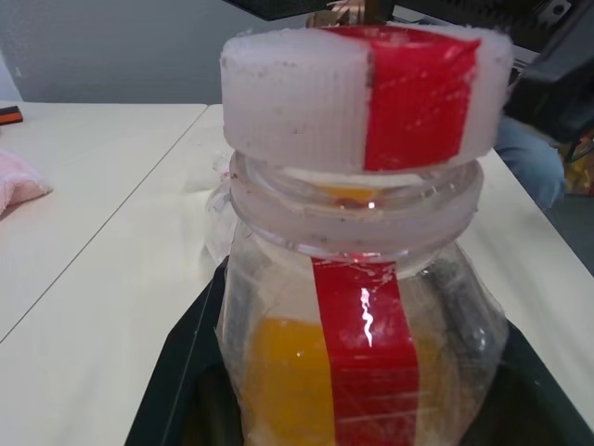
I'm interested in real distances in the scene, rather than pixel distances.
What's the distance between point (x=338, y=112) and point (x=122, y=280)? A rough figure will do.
Around 26 cm.
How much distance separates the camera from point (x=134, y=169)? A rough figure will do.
Around 42 cm.
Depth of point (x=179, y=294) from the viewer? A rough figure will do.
Around 26 cm.
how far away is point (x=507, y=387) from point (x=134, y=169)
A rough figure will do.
Around 44 cm.
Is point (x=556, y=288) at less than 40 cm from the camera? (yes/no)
Yes.
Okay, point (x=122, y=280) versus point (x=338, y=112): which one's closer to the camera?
Point (x=338, y=112).
